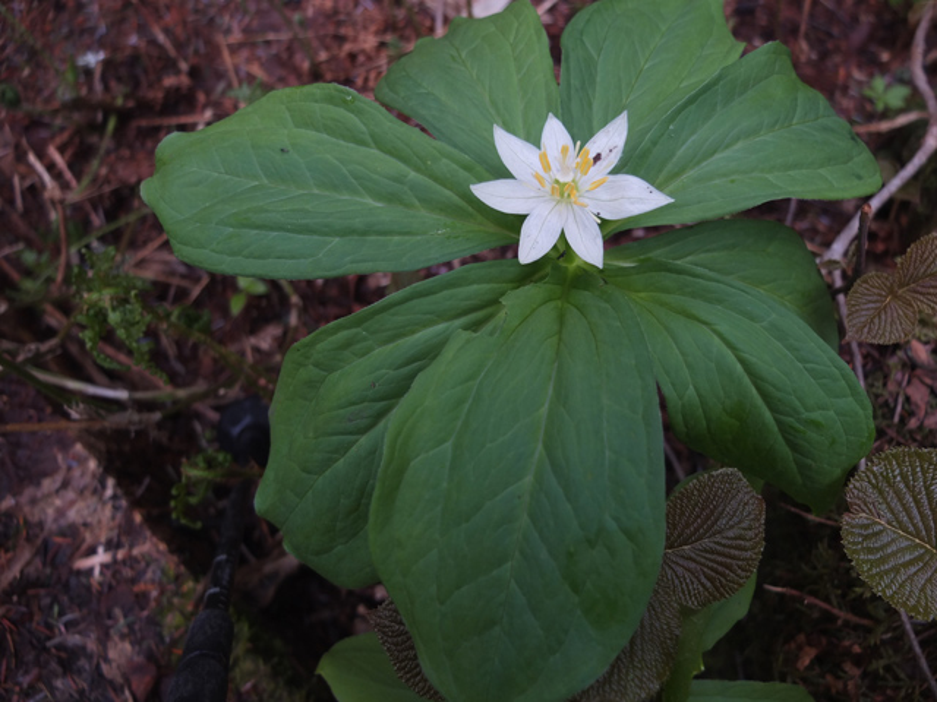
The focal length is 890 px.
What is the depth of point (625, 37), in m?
0.393
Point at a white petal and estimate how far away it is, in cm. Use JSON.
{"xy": [624, 198], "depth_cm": 34.6}
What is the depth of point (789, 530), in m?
0.434
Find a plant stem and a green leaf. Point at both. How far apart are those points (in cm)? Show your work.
Plant stem: at (820, 604), depth ≈ 40.7 cm
Green leaf: at (318, 190), depth ≈ 35.7 cm
Offset in the image plane ≈ 28.5 cm
Depth offset = 40.7 - 35.7 = 5.0 cm
Straight-line distance = √(offset in the image plane² + depth offset²) = √(28.5² + 5.0²) = 28.9 cm
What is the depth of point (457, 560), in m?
0.305
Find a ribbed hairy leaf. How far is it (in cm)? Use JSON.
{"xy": [713, 537], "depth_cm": 34.6}
